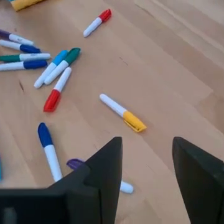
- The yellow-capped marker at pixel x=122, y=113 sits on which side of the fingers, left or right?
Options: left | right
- left
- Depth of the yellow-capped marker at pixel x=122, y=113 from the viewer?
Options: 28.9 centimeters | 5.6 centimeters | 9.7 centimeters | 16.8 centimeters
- 28.9 centimeters
